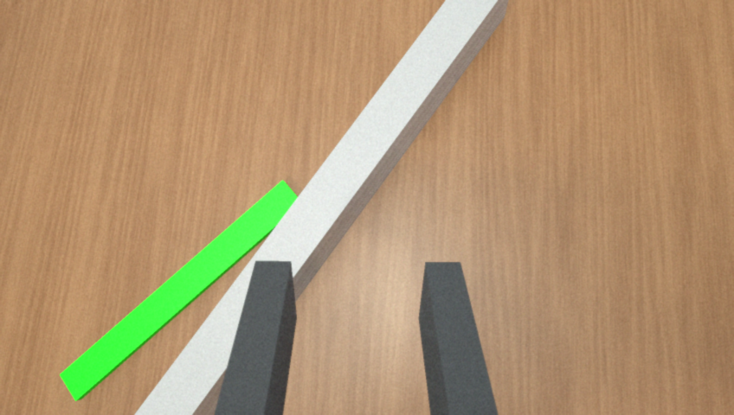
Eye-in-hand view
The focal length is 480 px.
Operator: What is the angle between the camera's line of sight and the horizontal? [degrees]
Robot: 76
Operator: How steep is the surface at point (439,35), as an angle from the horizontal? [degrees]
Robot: 0
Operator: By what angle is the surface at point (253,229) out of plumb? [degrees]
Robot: 90
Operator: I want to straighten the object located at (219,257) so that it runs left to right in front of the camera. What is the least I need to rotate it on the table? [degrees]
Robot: 41
